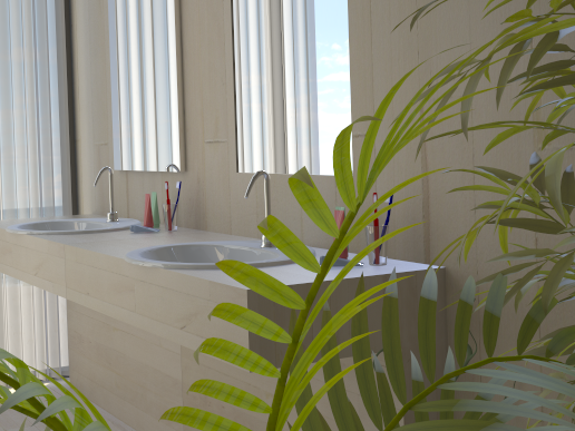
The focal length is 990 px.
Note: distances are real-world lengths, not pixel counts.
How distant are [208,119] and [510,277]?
4.81 ft

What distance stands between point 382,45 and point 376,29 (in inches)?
1.9

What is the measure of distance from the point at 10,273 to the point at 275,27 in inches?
58.5

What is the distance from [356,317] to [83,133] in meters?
3.70

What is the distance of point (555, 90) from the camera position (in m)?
1.53

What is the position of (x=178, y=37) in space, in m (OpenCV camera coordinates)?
(-0.39, -0.64, 3.49)

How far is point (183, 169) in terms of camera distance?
11.6ft

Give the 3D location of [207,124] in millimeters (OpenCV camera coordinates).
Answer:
(-273, -314, 3365)

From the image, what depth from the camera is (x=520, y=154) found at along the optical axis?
6.98 ft

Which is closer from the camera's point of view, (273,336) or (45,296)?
(273,336)

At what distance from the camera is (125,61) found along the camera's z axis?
154 inches

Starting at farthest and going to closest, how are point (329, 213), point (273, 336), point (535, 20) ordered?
point (535, 20), point (273, 336), point (329, 213)

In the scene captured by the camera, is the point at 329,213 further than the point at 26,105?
No

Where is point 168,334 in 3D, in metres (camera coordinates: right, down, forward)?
(-0.30, 0.30, 2.45)

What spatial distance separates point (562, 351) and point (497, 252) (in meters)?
1.14

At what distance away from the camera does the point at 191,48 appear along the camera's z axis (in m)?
3.44

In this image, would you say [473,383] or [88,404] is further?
[473,383]

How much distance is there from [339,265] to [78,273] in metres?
0.99

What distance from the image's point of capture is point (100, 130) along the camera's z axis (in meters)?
4.25

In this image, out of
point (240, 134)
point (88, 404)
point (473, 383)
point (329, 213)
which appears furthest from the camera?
point (240, 134)

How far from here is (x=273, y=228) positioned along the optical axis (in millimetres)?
592

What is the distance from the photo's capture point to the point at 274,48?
2.96m

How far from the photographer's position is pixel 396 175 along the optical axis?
2.50 m
